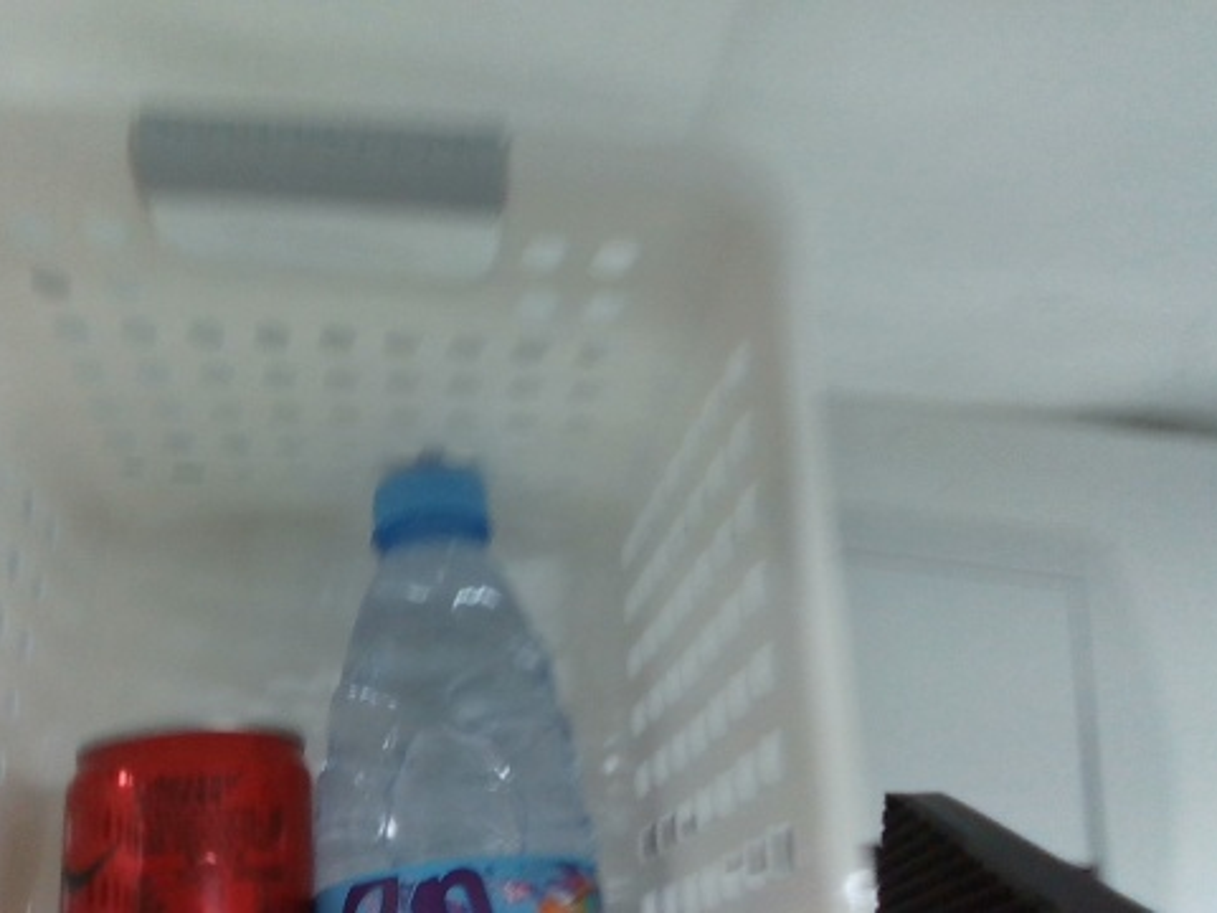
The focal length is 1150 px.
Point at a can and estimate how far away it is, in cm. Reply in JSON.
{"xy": [188, 807], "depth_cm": 24.3}
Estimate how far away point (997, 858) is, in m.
0.10
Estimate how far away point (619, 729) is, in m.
0.31
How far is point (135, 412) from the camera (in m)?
0.30
